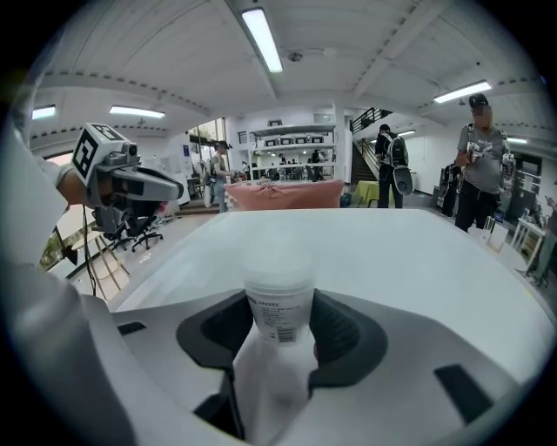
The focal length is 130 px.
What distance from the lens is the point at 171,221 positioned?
3603 mm

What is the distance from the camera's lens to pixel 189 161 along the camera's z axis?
5004 mm

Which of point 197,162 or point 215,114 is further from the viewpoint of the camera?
point 197,162

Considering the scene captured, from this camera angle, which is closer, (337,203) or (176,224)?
(337,203)

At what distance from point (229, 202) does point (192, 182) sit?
427.1 cm

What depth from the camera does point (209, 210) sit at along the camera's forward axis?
3.820 metres

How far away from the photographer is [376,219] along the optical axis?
12.73 inches

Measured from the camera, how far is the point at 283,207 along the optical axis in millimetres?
589

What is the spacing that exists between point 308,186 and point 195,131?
7.945 metres

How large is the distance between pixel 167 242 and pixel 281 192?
2996mm

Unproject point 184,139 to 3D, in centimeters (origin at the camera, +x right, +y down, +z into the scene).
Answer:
(-421.9, -376.6, 448.2)

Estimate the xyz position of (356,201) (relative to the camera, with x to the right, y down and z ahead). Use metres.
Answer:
(1.949, -0.612, 3.111)

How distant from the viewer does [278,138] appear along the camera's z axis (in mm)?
2793

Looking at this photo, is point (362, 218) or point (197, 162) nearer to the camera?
point (362, 218)

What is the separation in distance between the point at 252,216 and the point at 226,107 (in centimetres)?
454.4

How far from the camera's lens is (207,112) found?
3024 millimetres

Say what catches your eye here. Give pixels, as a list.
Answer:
- cotton swab container [278, 306]

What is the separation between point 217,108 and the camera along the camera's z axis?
297.7 centimetres
